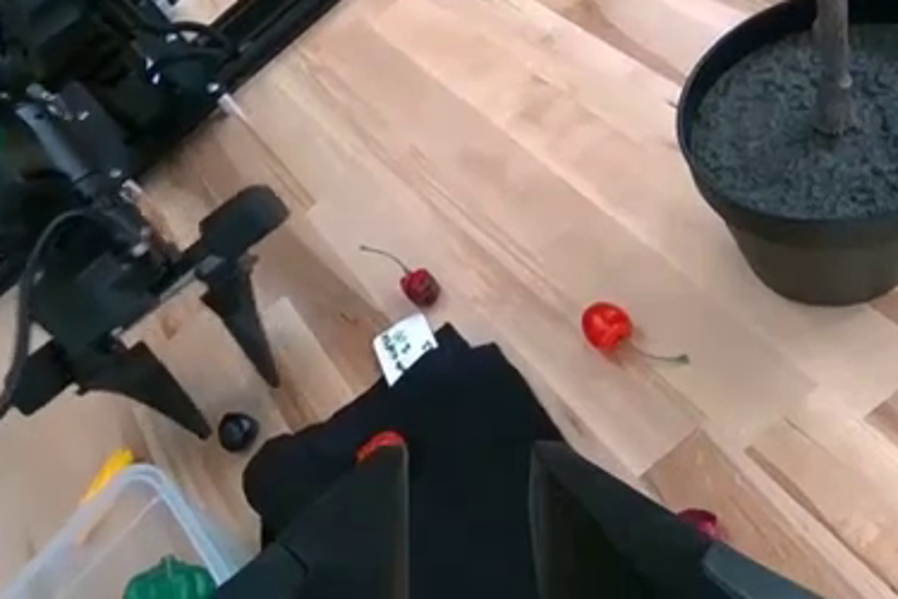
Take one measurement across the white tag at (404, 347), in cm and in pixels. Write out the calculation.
Real size ≈ 3.8 cm
Opposite edges: (378, 365), (432, 329)
Size in the image = sqrt((432 - 378)^2 + (365 - 329)^2) = 65 px
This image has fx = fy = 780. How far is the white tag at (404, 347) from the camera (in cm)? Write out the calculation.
Distance from the camera = focal length * real size / size in the image = 780 * 3.8 / 65 = 45.6 cm
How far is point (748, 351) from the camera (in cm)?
37.6
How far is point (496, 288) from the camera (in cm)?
45.4
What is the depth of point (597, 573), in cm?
7.7
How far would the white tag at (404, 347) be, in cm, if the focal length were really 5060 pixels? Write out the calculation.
Distance from the camera = focal length * real size / size in the image = 5060 * 3.8 / 65 = 295.8 cm
